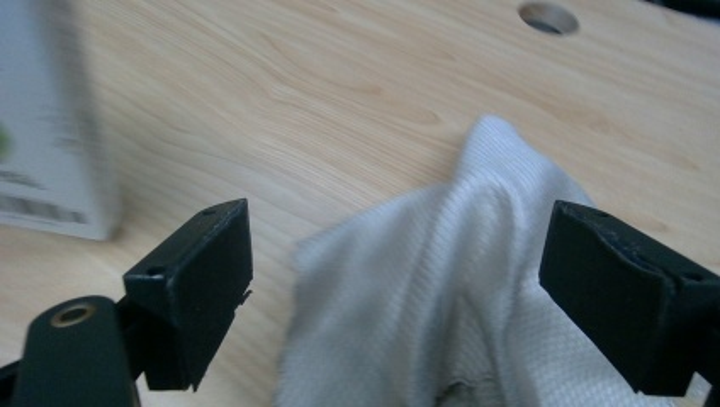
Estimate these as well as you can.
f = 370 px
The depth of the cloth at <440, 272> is 12.6 cm.
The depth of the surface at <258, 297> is 15.6 cm.
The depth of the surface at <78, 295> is 15.3 cm.
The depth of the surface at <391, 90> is 23.5 cm.
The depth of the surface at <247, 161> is 19.5 cm.
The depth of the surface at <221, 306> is 8.1 cm.
